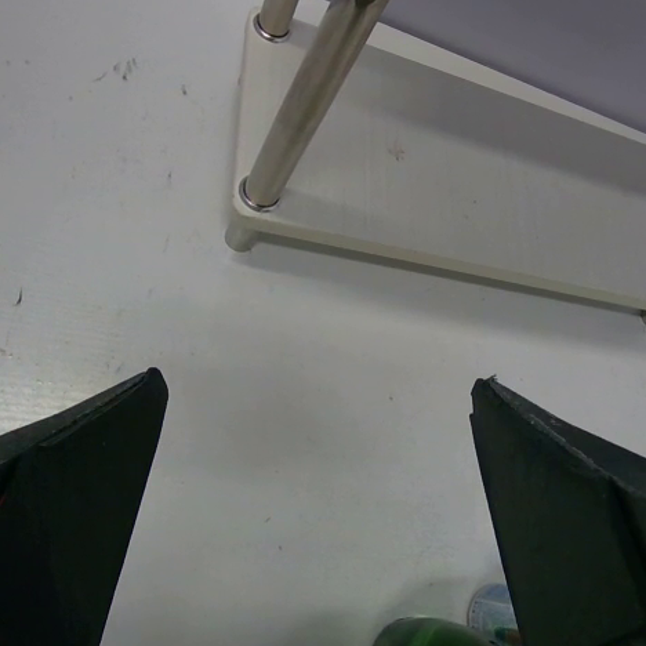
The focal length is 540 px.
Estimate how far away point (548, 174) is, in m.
0.51
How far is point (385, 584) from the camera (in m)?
0.39
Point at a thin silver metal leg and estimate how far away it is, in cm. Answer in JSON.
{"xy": [349, 20], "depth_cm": 23.8}
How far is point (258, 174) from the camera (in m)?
0.35
